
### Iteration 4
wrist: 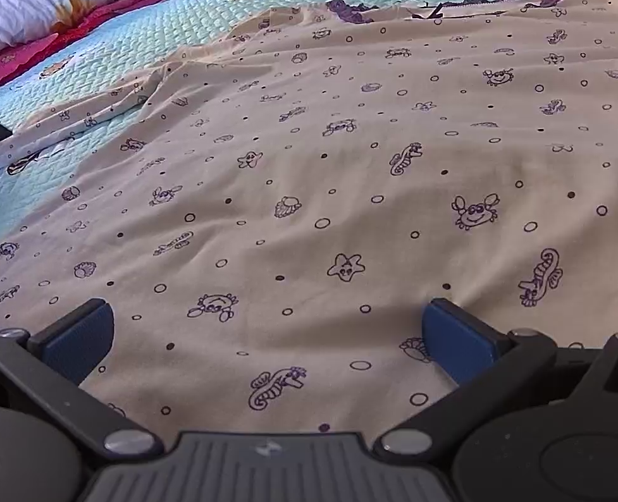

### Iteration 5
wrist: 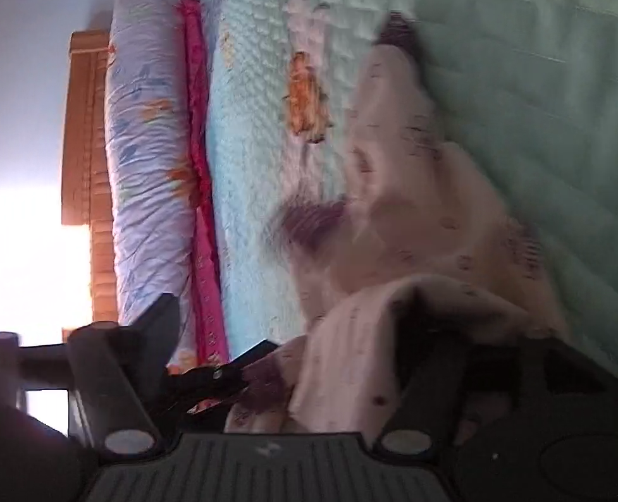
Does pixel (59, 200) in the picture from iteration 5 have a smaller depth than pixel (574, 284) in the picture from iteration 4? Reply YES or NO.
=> NO
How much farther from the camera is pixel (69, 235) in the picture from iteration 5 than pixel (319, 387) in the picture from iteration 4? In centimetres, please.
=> 133.1 centimetres
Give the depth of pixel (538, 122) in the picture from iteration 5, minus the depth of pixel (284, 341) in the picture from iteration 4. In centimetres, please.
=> -3.4 centimetres
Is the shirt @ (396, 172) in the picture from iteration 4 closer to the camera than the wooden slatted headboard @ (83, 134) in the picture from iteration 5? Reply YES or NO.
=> YES
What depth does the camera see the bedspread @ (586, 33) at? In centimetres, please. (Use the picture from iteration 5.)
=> roughly 8.5 centimetres
